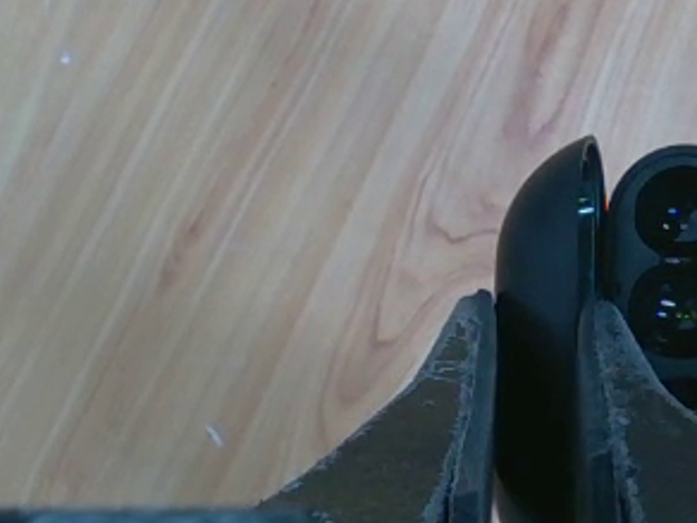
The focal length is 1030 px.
(1) Does the point at (x=681, y=96) sit beyond the 77 centimeters mark from the camera?
Solution: No.
(2) If you stretched a string from the point at (x=631, y=314) straight to the point at (x=683, y=82), how long would it be? Use a full sentence.
Solution: Taking depth into account, the point at (x=631, y=314) and the point at (x=683, y=82) are 22.2 centimeters apart.
(3) farther from camera: the point at (x=497, y=130) than the point at (x=631, y=314)?
Solution: Yes.
(4) how far away is the point at (x=683, y=82) from the camera in this shot
Use a full sentence.
Solution: The photo places the point at (x=683, y=82) at a depth of 34.3 centimeters.
(5) Estimate how far from the lens the point at (x=132, y=428) is. Use a full sentence.
Solution: The scene depth at the point at (x=132, y=428) is 33.6 centimeters.
(6) Estimate the camera's range to the point at (x=266, y=68). Use a full sentence.
Solution: The distance from the camera to the point at (x=266, y=68) is 34.2 centimeters.
(7) How far off is the point at (x=361, y=5) from whoever took this picture? Use a full sentence.
Solution: The depth of the point at (x=361, y=5) is 34.3 centimeters.
